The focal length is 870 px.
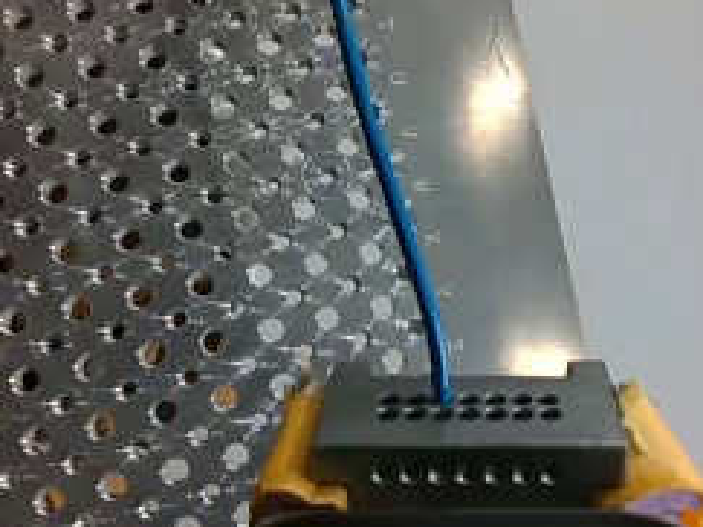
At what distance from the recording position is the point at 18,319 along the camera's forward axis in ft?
1.002

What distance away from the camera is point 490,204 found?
31.9 cm

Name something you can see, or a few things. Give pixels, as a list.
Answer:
- black connector (467,435)
- blue cable (383,163)

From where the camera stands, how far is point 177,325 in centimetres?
30.8

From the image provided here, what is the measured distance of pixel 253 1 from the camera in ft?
1.049

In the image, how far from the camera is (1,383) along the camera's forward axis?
0.982ft

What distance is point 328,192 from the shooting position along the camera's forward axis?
31.5cm

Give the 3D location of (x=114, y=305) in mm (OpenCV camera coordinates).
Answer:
(-79, 14, 305)

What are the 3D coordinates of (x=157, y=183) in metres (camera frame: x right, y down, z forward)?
(-0.066, -0.027, 0.310)

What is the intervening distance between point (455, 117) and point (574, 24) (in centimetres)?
6.6

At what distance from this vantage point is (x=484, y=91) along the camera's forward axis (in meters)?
0.324

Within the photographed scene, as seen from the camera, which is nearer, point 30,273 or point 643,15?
point 30,273

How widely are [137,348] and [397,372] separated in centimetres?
8.9

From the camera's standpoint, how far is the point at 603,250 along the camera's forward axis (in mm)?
336

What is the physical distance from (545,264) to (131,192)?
0.148m

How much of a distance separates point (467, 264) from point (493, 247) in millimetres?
12

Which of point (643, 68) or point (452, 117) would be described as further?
point (643, 68)
